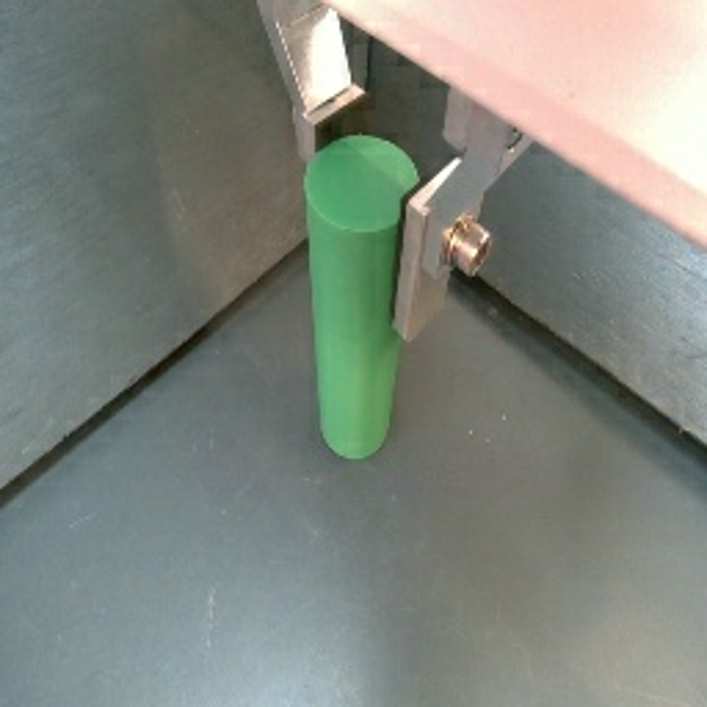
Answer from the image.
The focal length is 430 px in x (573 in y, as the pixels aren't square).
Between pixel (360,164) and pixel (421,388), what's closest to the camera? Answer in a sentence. That would be pixel (360,164).
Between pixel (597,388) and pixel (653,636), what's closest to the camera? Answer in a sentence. That would be pixel (653,636).
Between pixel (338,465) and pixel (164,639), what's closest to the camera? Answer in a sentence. That would be pixel (164,639).
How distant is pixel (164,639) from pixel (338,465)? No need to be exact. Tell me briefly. Approximately 0.08 meters.
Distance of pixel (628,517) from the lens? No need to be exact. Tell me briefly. Roughly 0.18 meters.
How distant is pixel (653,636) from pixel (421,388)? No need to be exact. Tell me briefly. Looks like 0.11 meters.
